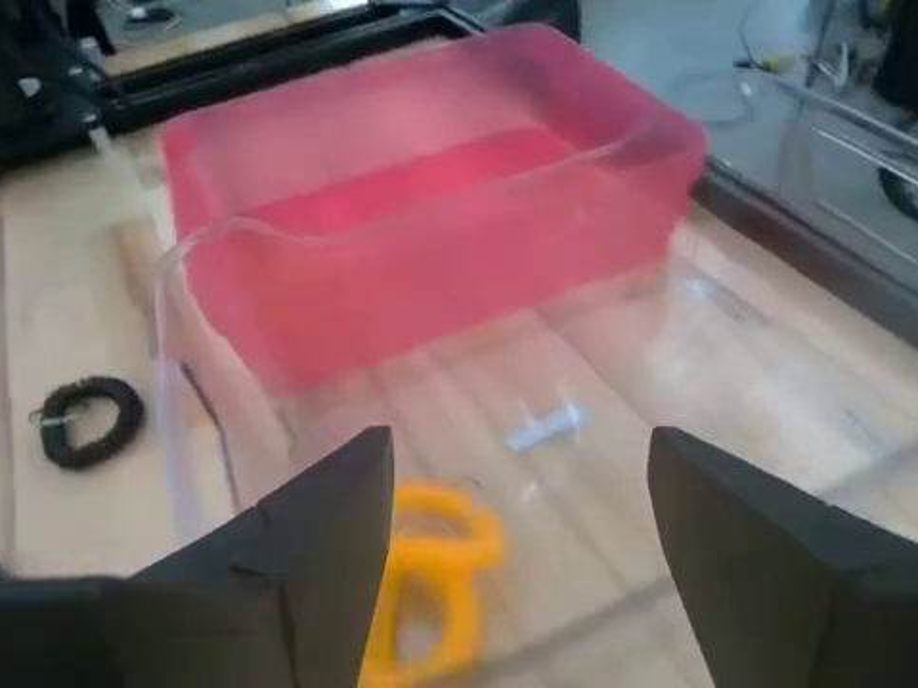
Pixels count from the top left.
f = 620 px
1. When shrinking the frame from the left edge only, which survives the crop longest, the black spring keychain located at (71, 457) or the orange spring keychain located at (431, 560)?
(A) the orange spring keychain (B) the black spring keychain
(A)
2. Moving the black spring keychain located at (71, 457) which way, right or left, would make it more off-centre in the picture?
(A) right (B) left
(B)
